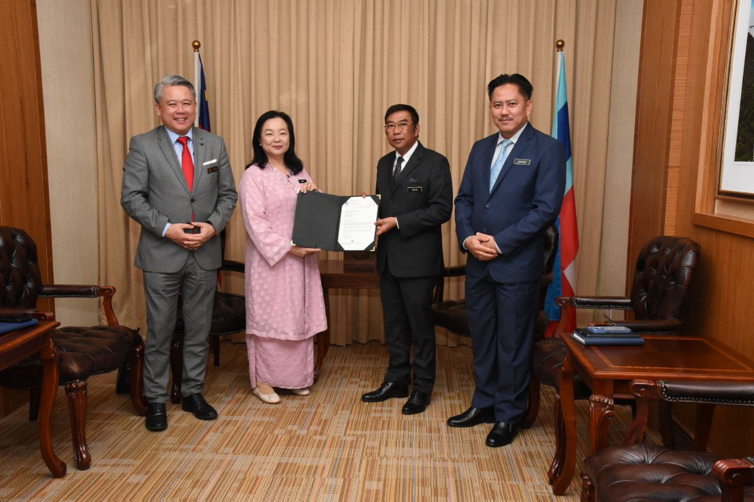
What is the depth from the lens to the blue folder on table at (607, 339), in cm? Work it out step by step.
Edge pixels: (572, 338), (644, 341)
Real size parallel to the image plane ≈ 28.2 cm
Apparent size = √((644 - 572)² + (341 - 338)²) = 72 px
Focal length ≈ 620 px
Depth = focal length × real size / apparent size = 620 × 28.2 / 72 = 242.8 cm
